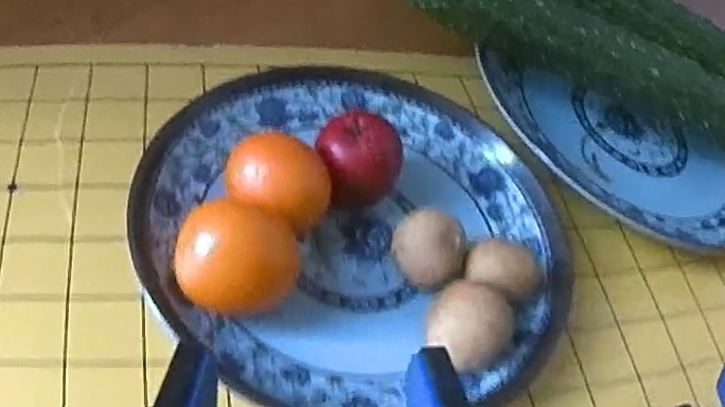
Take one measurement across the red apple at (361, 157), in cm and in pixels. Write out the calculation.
True size ≈ 3.2 cm
Endpoints: (346, 111), (377, 203)
Size in pixels = √((377 − 346)² + (203 − 111)²) = 97 px
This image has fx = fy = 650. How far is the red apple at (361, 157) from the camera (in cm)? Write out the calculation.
Depth = focal length × true size ÷ size in pixels = 650 × 3.2 ÷ 97 = 21.4 cm
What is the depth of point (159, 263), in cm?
18.8
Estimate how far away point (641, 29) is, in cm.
28.2
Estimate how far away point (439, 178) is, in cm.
24.3
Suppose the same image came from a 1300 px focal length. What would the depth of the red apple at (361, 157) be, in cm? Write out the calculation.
Depth = focal length × true size ÷ size in pixels = 1300 × 3.2 ÷ 97 = 42.9 cm
